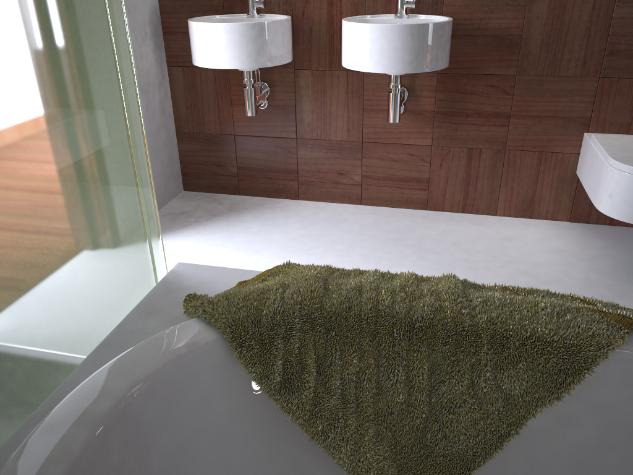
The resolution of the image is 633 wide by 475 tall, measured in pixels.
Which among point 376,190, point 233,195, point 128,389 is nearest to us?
point 128,389

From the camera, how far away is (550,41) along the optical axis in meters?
2.17

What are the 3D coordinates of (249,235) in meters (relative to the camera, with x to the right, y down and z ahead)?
(-0.29, -0.01, 2.39)

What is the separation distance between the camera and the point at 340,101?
2.48m

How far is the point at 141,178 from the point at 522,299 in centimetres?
77

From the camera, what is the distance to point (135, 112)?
105 centimetres

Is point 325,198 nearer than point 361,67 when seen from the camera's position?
No

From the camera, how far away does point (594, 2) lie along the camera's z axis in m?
2.08

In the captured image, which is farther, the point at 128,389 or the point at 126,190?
the point at 126,190

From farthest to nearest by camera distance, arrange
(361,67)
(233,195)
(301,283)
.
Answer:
(233,195), (361,67), (301,283)

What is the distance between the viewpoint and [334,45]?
7.79 feet

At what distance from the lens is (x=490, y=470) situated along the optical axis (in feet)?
3.39

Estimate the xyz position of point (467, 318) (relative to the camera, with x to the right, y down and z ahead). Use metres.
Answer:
(0.26, 0.14, 0.93)

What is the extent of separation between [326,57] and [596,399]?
6.14 feet

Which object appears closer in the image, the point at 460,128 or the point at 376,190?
the point at 460,128

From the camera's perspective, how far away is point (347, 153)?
257cm

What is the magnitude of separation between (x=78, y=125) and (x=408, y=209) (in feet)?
6.29

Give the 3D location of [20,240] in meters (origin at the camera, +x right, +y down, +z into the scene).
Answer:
(-0.43, 0.00, 0.80)

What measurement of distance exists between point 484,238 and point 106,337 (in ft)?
5.70

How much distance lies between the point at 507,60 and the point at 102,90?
5.87ft

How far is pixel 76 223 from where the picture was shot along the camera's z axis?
36.1 inches

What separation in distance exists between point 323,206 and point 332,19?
2.78 ft

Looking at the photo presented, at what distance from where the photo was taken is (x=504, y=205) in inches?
98.6
